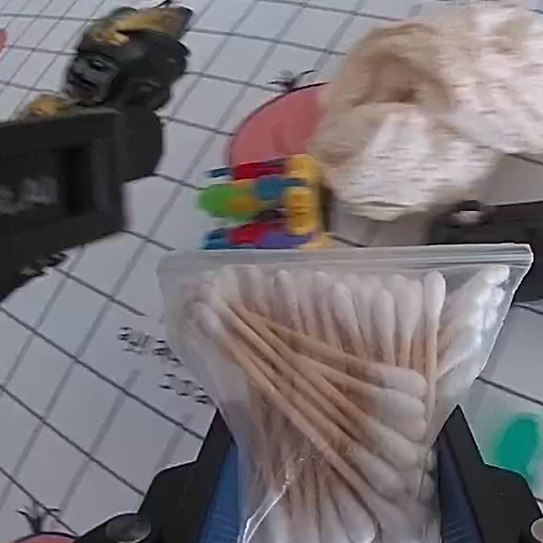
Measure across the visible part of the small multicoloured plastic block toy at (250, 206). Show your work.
Physical size ≈ 4.2 cm
Opposite edges: (205, 212), (322, 199)
Size in pixels = √((322 - 205)² + (212 - 199)²) = 118 px
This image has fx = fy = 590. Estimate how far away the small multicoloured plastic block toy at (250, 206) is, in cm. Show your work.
Depth = focal length × physical size / size in pixels = 590 × 4.2 / 118 = 21.0 cm
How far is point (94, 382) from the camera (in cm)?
21.9
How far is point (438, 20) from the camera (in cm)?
20.7
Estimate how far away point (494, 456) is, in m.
0.180
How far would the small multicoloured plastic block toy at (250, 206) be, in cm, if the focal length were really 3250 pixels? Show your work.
Depth = focal length × physical size / size in pixels = 3250 × 4.2 / 118 = 115.7 cm
